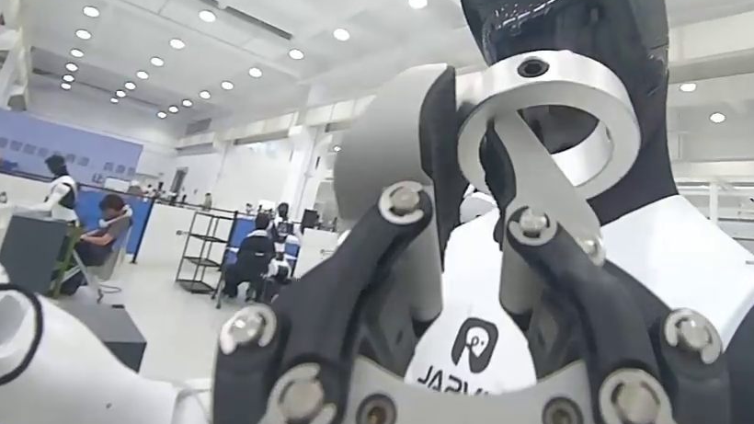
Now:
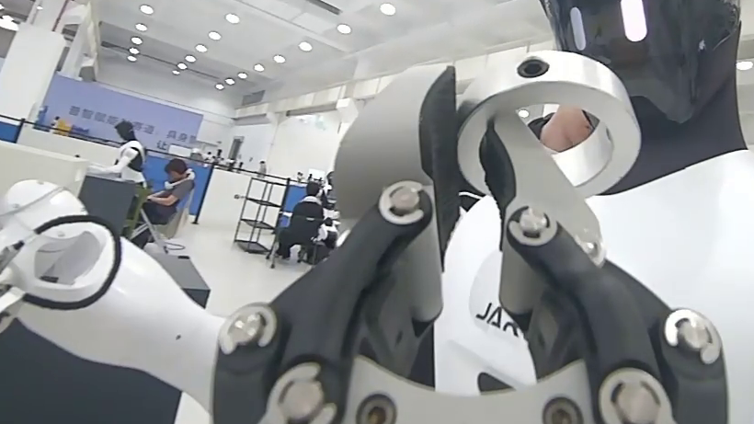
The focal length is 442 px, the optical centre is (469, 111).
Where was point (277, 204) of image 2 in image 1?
[223, 239]
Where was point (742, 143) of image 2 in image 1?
[672, 188]
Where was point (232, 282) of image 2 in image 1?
[173, 328]
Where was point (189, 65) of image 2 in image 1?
[129, 93]
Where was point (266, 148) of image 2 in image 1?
[212, 179]
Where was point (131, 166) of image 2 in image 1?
[63, 203]
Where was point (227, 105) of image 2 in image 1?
[170, 134]
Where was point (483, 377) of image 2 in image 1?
out of view
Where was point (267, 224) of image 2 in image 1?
[212, 261]
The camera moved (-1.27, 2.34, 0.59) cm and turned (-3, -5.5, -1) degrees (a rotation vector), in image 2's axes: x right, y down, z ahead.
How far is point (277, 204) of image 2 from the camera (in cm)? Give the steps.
In image 1: (223, 239)
Lens distortion: small
With the camera's turn undone = (223, 239) rotated by (3, 5.5, 1) degrees = (277, 205)
Shift in y = 205 - 204 = 1 px, too small to triangulate
Estimated depth ~ 586.3 cm
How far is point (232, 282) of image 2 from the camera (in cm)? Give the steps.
In image 1: (173, 328)
Lens distortion: too large to triangulate
Estimated depth ~ 412.1 cm
